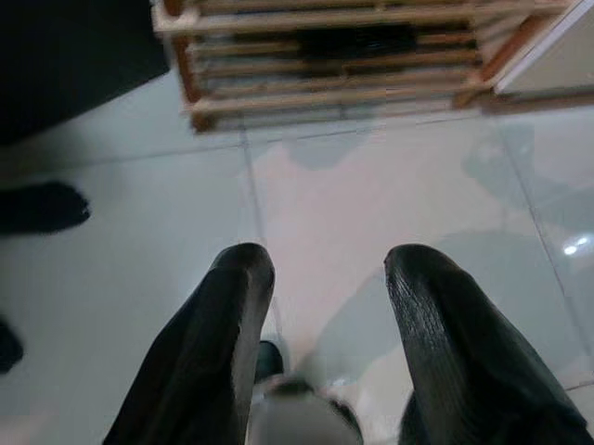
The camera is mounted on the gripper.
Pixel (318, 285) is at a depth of 27 in.
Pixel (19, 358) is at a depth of 25 in.
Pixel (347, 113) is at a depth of 30 in.
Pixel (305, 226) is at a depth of 28 in.
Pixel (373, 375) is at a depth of 26 in.
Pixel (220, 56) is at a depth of 31 in.
